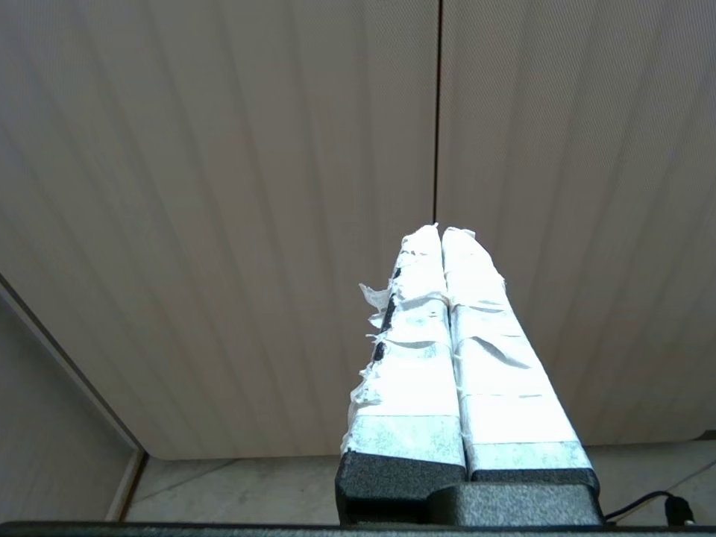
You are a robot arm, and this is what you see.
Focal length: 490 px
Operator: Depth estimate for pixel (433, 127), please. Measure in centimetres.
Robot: roughly 36.4 centimetres
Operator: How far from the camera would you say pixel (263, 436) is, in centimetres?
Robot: roughly 71.0 centimetres
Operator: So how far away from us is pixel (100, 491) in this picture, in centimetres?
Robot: roughly 71.7 centimetres
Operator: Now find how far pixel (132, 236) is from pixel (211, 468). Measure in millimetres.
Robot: roughly 494 millimetres
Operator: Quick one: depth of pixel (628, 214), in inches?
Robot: roughly 16.2 inches
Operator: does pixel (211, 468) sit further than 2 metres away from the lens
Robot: no
